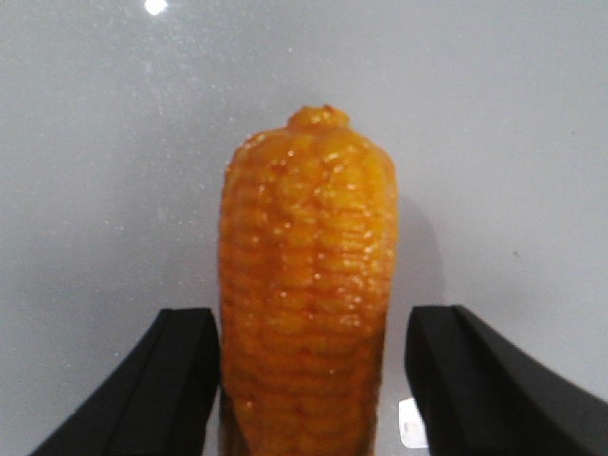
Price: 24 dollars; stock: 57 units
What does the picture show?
An orange corn cob, which looks like a toy, lies on a grey surface with two dark gripper fingers near its lower end.

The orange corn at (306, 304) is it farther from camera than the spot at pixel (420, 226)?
No

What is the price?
The price is 24 dollars.

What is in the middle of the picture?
It is an orange corn cob.

